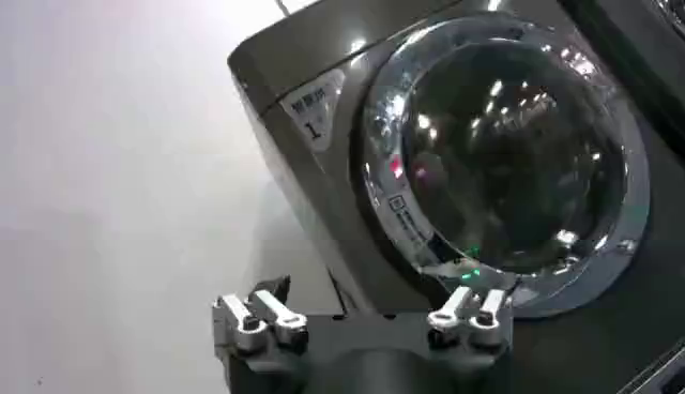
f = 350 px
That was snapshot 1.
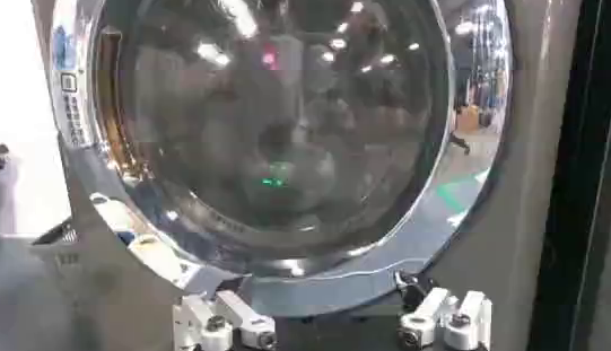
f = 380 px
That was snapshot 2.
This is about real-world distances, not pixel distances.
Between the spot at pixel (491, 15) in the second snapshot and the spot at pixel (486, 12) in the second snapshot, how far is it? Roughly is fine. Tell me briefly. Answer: Best guess: 6 millimeters.
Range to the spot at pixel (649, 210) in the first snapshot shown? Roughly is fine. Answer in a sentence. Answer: I'd estimate 635 millimeters.
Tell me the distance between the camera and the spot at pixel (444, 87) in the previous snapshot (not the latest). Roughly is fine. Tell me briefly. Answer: Close to 666 millimeters.
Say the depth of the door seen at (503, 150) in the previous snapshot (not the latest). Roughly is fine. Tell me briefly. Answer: 659 millimeters from the camera.
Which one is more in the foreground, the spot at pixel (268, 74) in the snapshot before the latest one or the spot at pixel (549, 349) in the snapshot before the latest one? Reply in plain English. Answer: The spot at pixel (549, 349) in the snapshot before the latest one, I think.
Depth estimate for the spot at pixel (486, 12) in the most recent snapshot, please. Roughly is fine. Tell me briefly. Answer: 409 millimeters or so.
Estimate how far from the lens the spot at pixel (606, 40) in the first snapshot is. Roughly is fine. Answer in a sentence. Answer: It's about 784 millimeters away.
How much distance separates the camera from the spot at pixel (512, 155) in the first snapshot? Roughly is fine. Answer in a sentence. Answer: I'd say 658 millimeters.
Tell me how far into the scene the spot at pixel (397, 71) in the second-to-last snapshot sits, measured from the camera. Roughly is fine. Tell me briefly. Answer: Roughly 648 millimeters from the viewpoint.
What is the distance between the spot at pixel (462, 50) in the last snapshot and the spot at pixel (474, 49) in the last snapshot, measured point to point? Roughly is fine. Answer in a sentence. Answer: I get 13 millimeters.
